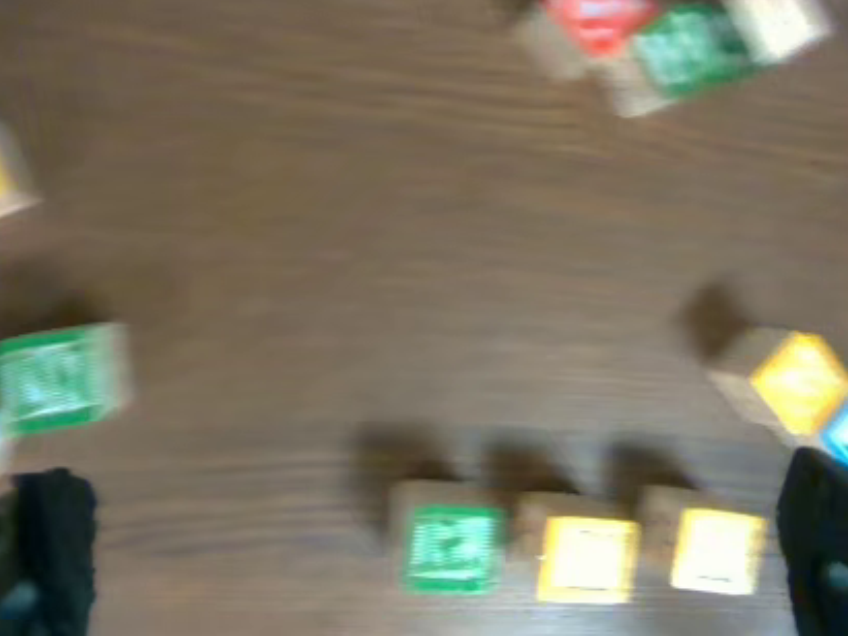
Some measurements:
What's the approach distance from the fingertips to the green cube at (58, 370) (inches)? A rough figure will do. 4
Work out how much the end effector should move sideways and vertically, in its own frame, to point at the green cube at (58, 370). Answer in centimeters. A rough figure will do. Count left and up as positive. [11, -5]
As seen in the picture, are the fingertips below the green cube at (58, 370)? yes
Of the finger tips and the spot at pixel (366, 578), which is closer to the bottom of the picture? the spot at pixel (366, 578)
